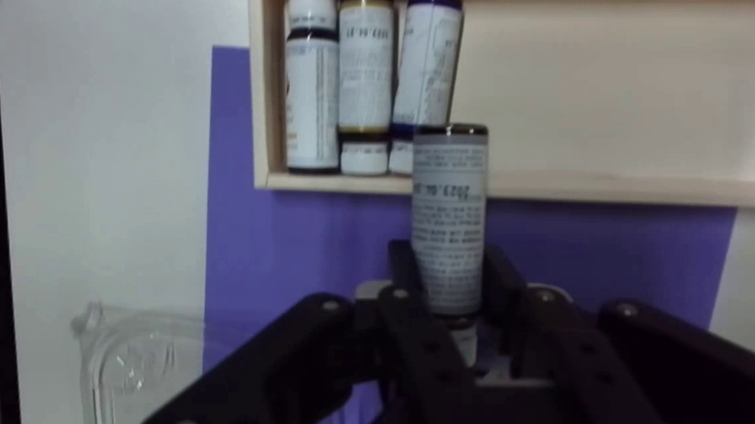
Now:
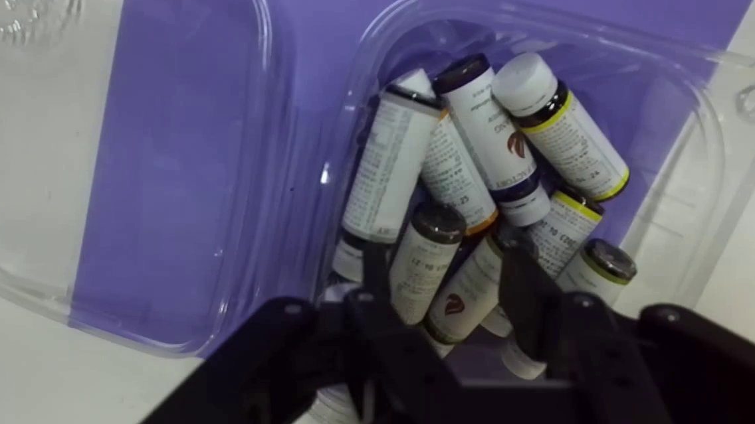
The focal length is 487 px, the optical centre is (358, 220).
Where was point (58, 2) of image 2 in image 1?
[155, 358]
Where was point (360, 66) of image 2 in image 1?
hidden
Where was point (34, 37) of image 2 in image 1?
[142, 384]
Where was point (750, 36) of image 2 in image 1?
[740, 265]
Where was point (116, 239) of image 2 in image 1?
out of view
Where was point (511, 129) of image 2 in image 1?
hidden
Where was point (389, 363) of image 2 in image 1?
on the gripper
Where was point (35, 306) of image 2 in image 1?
out of view
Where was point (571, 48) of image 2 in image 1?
hidden
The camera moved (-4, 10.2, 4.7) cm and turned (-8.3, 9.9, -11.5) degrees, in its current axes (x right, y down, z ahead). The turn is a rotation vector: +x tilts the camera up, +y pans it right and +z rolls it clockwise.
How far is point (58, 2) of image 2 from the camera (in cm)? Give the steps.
Same point in image 1: (155, 358)
Lens distortion: small
Without the rotation = (155, 358) rotated by (8.3, -9.9, 11.5) degrees = (36, 240)
Disparity in y = 240 - 2 = 238 px
Pixels from centre = 240 - 220 = 20 px
Depth = (focal length · move down - pixels from centre · move ahead) / disparity = (487 · 10.2 - 20 · 4.7) / 238 = (4967.4 - 94) / 238 = 4873.4 / 238 = 20.5 cm
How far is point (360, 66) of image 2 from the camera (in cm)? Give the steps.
Same point in image 1: hidden, so can't triangulate
Depth ≈ 21.8 cm
